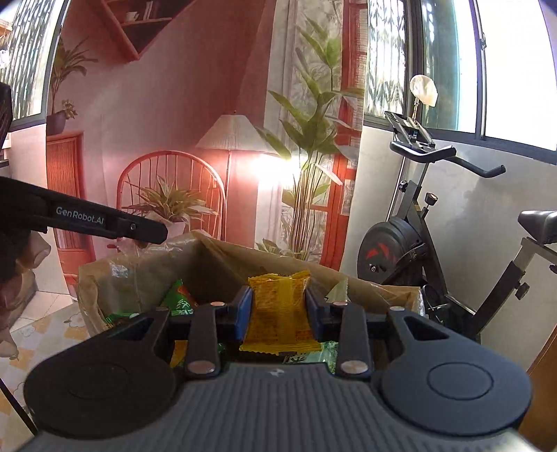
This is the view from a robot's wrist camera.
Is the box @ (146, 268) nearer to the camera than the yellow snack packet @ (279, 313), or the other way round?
The yellow snack packet
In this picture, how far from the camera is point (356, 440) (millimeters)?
Approx. 34 mm
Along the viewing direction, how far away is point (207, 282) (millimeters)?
Approx. 350 mm
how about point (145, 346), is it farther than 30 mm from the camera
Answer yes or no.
Yes
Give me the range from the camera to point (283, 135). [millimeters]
Approx. 876 mm
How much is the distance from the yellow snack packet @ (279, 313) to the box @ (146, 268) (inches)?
Approx. 8.4 in
